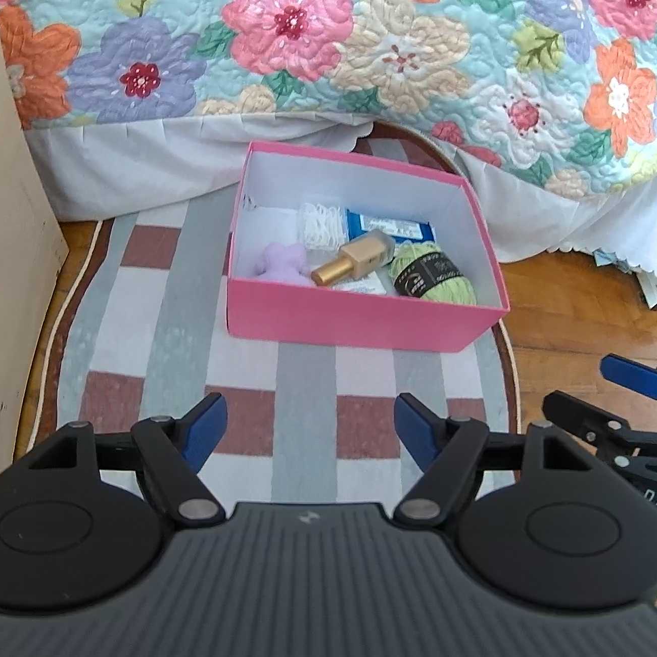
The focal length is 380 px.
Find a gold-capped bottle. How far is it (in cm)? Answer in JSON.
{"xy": [356, 261], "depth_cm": 42.6}
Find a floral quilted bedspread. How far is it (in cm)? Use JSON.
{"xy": [404, 66], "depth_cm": 35.2}
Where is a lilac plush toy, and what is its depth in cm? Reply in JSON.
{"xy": [283, 261], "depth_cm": 42.5}
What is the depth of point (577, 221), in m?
0.46
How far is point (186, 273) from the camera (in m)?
0.44
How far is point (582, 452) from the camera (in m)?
0.07
